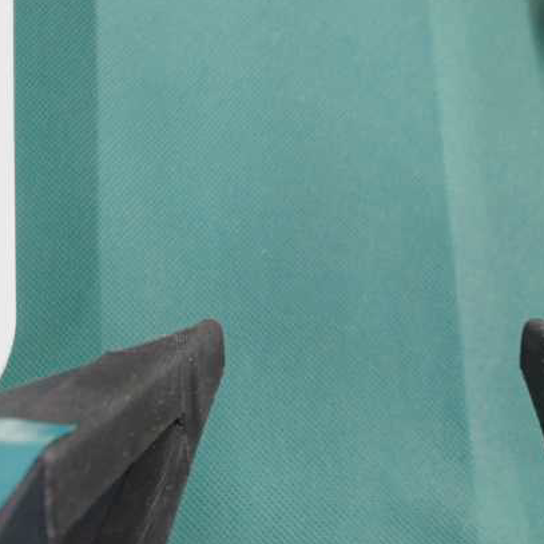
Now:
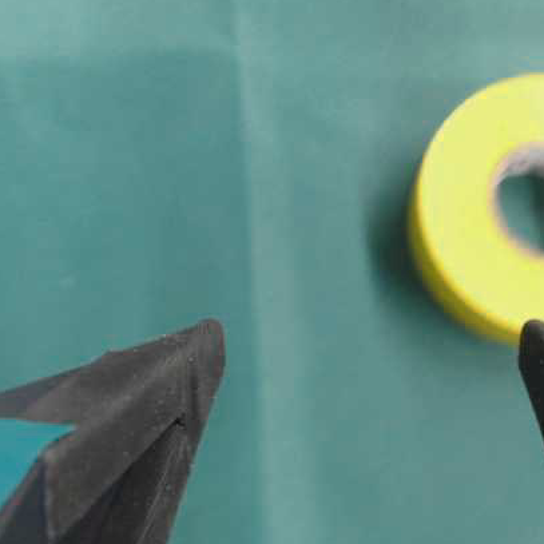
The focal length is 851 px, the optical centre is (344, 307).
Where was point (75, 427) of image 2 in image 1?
on the gripper
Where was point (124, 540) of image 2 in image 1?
on the gripper
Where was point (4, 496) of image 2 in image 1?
on the gripper
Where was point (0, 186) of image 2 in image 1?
out of view
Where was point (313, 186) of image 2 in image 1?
out of view
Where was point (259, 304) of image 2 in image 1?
[438, 58]
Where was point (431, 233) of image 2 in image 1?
out of view
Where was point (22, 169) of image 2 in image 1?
out of view
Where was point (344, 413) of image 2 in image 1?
[511, 150]
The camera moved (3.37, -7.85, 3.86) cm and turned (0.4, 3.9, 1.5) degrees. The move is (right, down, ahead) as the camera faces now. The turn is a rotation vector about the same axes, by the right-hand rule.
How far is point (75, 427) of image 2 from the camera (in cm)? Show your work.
Match in image 1: it moves with the camera, so can't triangulate
Depth ≈ 10.6 cm
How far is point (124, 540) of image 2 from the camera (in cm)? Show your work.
Match in image 1: it moves with the camera, so can't triangulate
Depth ≈ 12.9 cm
